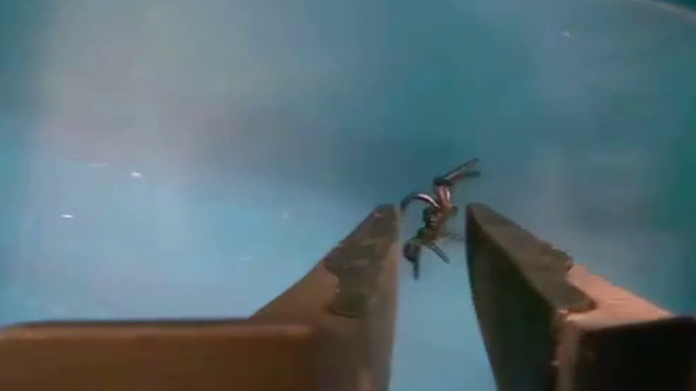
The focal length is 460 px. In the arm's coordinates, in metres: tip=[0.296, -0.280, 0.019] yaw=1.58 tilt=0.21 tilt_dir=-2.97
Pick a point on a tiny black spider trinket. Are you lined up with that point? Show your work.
Tiny black spider trinket: pixel (431, 213)
Going straight down, the gripper lands at: (433, 193)
Gap right in the picture ~ -0.001 m
Gap up in the picture ~ -0.006 m
Picture right, in the arm's axes = (cos(yaw), sin(yaw)) = (cos(1.58), sin(1.58)) = (-0.009, 1.000)
Picture up, in the arm's axes = (-sin(yaw), cos(yaw)) = (-1.000, -0.009)
Move = gap right * picture right + gap up * picture up = -0.001 * (-0.009, 1.000) + (-0.006) * (-1.000, -0.009) = (0.006, -0.001) m
Goal = tip + move = (0.296, -0.280) + (0.006, -0.001) = (0.302, -0.281) m
Length of the move = sqrt(0.006**2 + (-0.001)**2) = 0.006 m
Lined up (within 0.02 m)? 0.006 < 0.02, so yes
